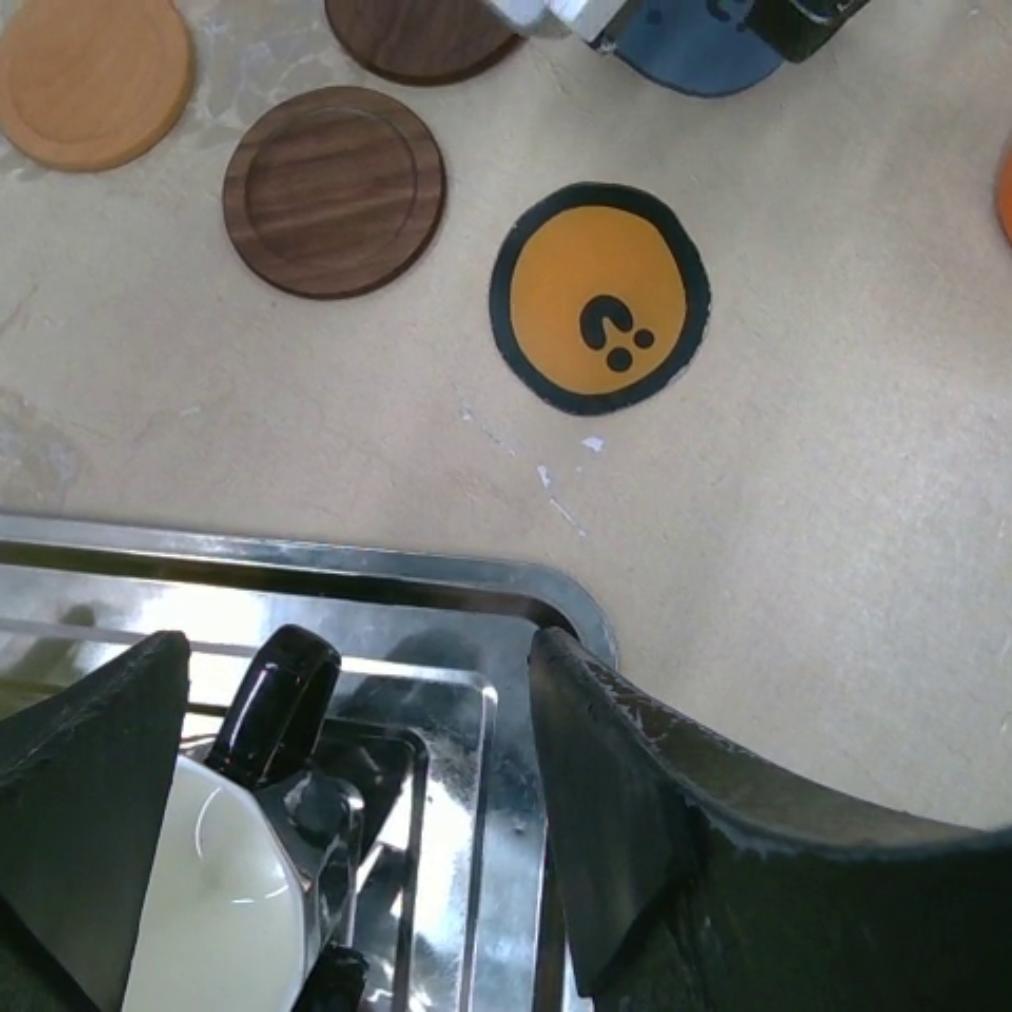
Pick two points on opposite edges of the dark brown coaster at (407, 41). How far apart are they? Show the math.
Physical size ~ 7.1 cm
Opposite edges: (340, 42), (515, 42)
Size in pixels = 515 - 340 = 175 px
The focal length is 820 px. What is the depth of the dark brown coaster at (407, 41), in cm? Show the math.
Depth = focal length * physical size / size in pixels = 820 * 7.1 / 175 = 33.3 cm
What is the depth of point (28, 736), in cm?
9.4
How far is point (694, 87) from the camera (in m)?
0.32
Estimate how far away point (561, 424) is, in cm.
30.8
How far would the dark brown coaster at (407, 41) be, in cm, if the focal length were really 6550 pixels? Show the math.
Depth = focal length * physical size / size in pixels = 6550 * 7.1 / 175 = 265.7 cm
